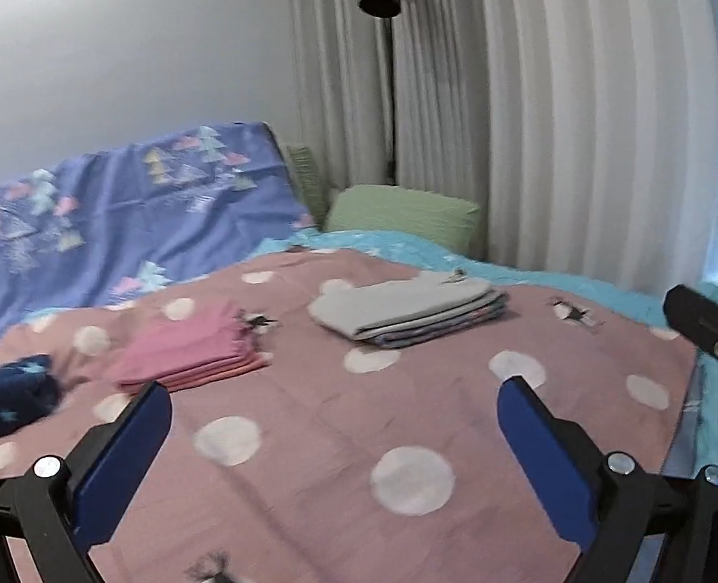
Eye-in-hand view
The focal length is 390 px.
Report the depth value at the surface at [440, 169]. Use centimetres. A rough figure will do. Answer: 122 cm
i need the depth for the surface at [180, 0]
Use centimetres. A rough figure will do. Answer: 113 cm
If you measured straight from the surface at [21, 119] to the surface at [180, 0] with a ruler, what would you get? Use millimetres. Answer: 774 mm
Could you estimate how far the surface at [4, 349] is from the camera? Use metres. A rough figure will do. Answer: 0.58 m
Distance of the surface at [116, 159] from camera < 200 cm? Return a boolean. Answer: true
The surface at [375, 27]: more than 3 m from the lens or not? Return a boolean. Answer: false
